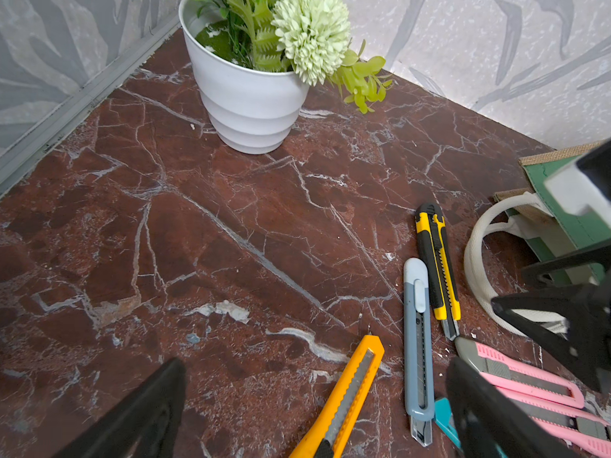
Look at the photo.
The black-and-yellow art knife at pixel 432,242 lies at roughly 31.4 cm from the camera.
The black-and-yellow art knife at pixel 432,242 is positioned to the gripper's right.
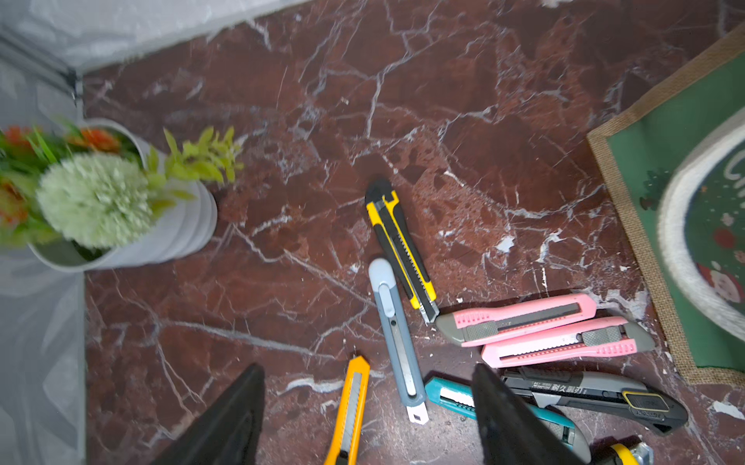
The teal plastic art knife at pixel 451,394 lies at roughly 27.1 cm from the camera.
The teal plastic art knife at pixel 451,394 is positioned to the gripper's right.
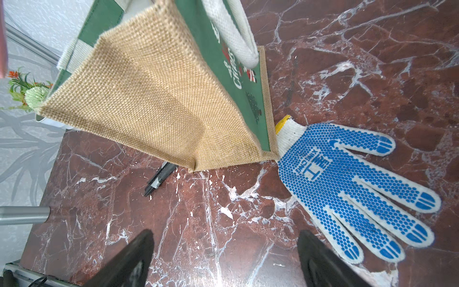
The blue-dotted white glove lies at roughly 22.8 cm from the camera.
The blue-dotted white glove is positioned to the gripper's right.
